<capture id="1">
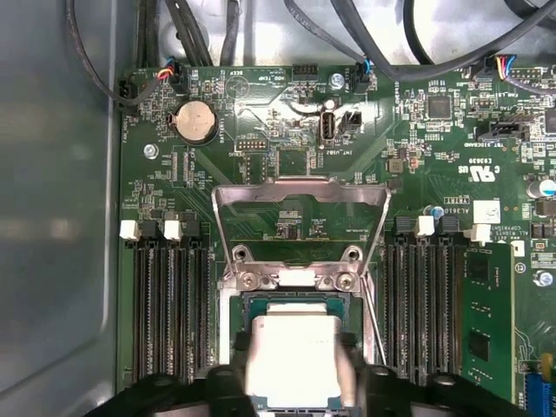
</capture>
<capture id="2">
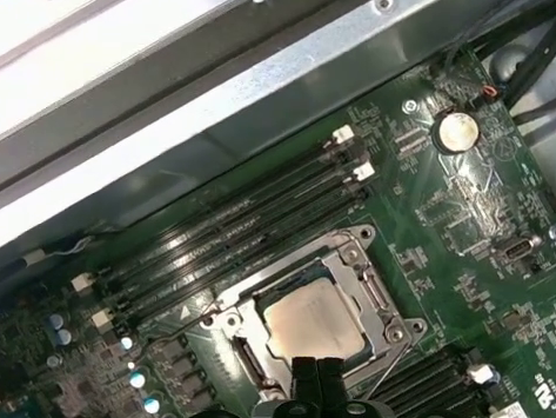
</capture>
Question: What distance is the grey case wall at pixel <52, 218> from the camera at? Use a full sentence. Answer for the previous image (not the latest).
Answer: The grey case wall at pixel <52, 218> has a depth from the camera of 13.0 centimetres.

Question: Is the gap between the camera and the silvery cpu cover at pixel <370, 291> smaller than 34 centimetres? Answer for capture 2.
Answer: Yep

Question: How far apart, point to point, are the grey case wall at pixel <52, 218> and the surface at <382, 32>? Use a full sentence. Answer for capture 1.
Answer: The direct distance between the grey case wall at pixel <52, 218> and the surface at <382, 32> works out to 18.5 centimetres.

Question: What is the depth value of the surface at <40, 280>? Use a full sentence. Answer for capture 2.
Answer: From the lens, the surface at <40, 280> is about 24.8 centimetres away.

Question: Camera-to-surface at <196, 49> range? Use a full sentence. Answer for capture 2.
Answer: The surface at <196, 49> sits 9.3 centimetres from the camera.

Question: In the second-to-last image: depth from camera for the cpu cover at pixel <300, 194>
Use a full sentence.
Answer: The depth of the cpu cover at pixel <300, 194> is 17.2 centimetres.

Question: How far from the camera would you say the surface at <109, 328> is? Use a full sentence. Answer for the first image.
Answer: The distance between the lens and the surface at <109, 328> is 16.9 centimetres.

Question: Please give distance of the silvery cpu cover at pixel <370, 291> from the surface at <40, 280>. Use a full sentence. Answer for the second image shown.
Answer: A string stretched from the silvery cpu cover at pixel <370, 291> to the surface at <40, 280> would measure 17.3 centimetres.

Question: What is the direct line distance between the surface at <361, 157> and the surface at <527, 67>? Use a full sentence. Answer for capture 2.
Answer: The distance from the surface at <361, 157> to the surface at <527, 67> is 10.5 centimetres.

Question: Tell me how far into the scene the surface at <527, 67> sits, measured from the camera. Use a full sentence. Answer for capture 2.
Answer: The surface at <527, 67> appears at a camera distance of 24.5 centimetres.

